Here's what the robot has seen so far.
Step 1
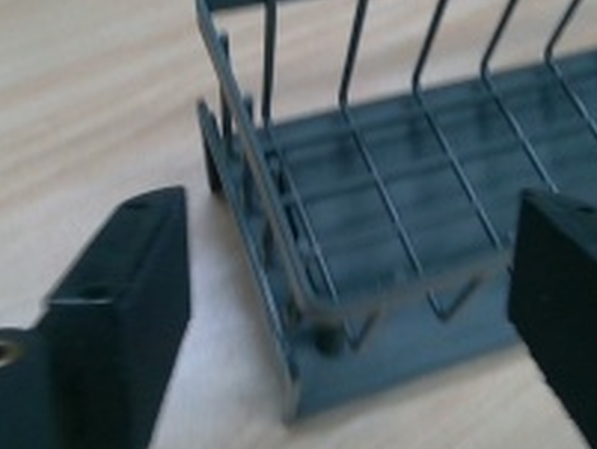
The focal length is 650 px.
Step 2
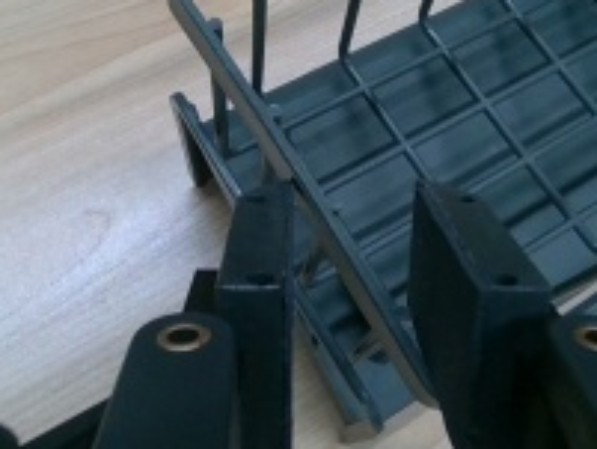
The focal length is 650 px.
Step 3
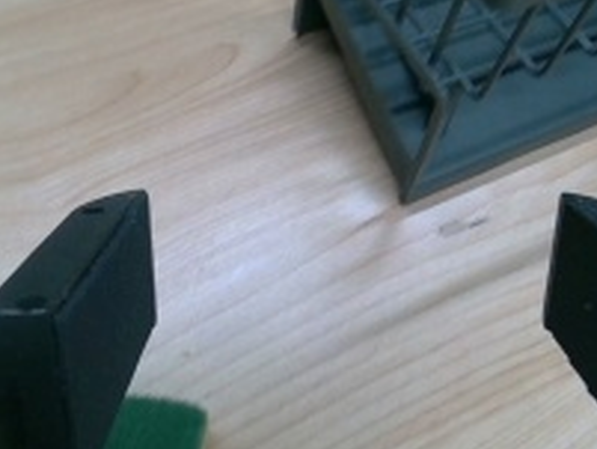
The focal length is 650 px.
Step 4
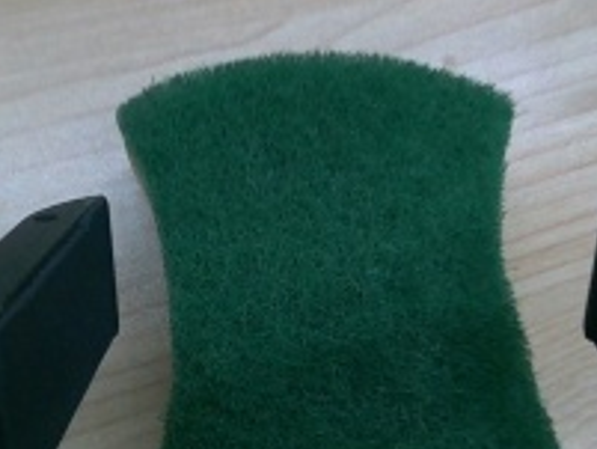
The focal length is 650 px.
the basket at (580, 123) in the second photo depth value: 20.3 centimeters
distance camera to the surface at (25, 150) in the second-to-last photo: 23.6 centimeters
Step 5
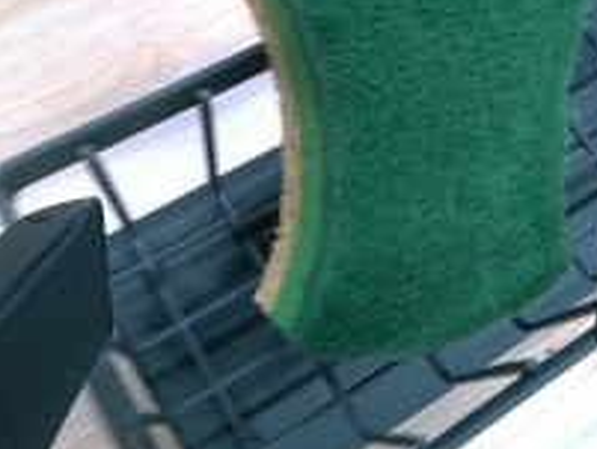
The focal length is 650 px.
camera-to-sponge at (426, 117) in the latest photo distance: 13.0 centimeters
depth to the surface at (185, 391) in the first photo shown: 21.5 centimeters
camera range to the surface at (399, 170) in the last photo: 13.3 centimeters
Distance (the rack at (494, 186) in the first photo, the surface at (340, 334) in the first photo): 8.4 centimeters
